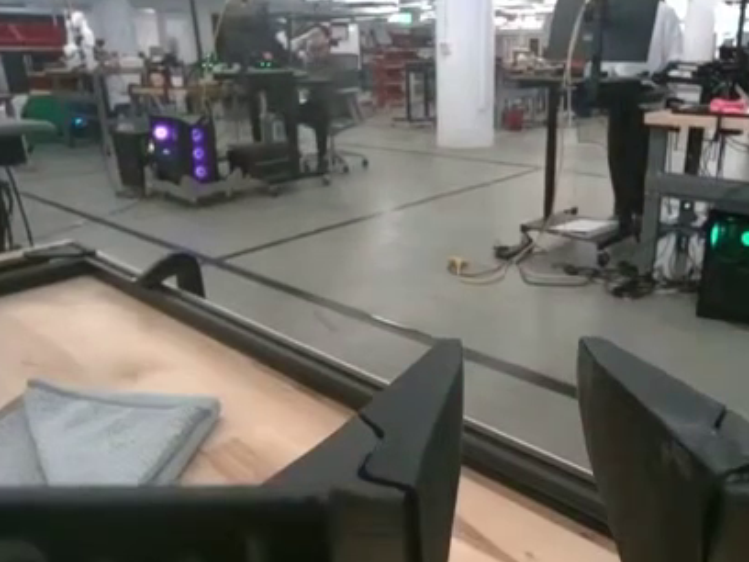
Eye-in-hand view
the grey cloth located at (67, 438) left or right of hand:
Left.
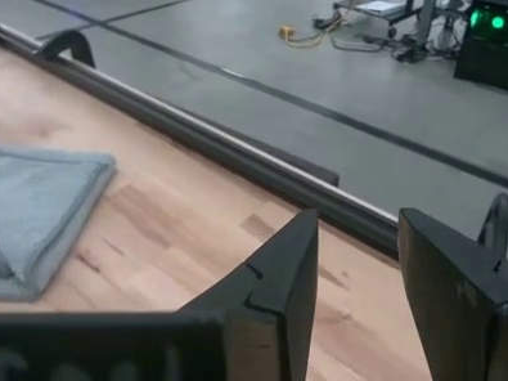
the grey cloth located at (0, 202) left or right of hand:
Left.
